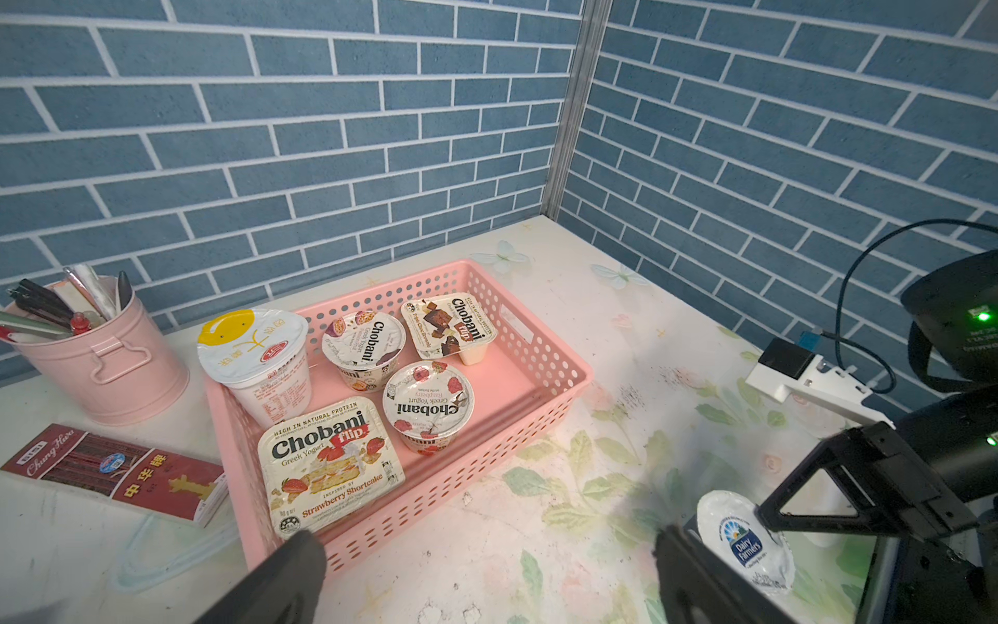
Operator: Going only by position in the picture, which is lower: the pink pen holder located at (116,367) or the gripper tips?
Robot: The gripper tips.
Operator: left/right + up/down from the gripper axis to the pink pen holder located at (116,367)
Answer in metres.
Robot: Left by 0.355 meters; down by 0.087 meters.
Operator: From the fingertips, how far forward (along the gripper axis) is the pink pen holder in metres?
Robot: About 0.221 meters.
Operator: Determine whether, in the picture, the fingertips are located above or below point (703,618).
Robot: Above.
